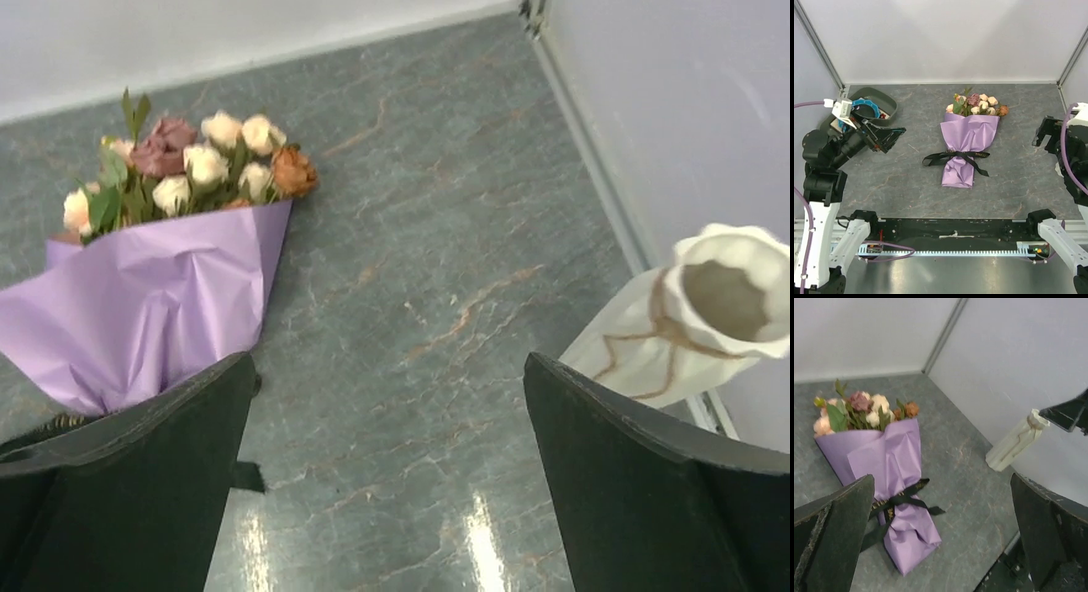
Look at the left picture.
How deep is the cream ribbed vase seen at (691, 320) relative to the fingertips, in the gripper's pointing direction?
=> I'd say 6.0 centimeters.
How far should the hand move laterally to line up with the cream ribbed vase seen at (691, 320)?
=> It's 14.8 centimeters right.
